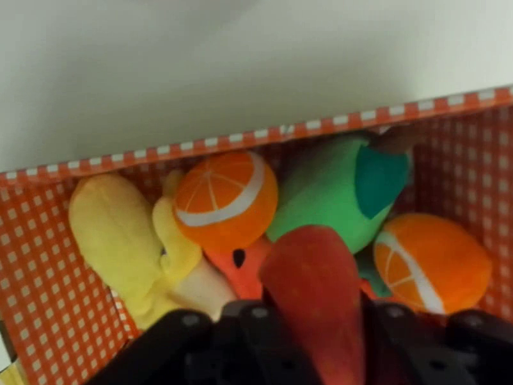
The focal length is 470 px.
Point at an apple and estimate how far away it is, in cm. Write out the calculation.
Location: (316, 284)
Edges: (284, 236), (366, 364)
Apparent size = sqrt((366 - 284)^2 + (364 - 236)^2) = 152 px
Real size ≈ 4.9 cm
Depth = focal length * real size / apparent size = 470 * 4.9 / 152 = 15.2 cm
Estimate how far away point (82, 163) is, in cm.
20.8
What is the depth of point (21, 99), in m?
0.31
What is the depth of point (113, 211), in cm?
26.7
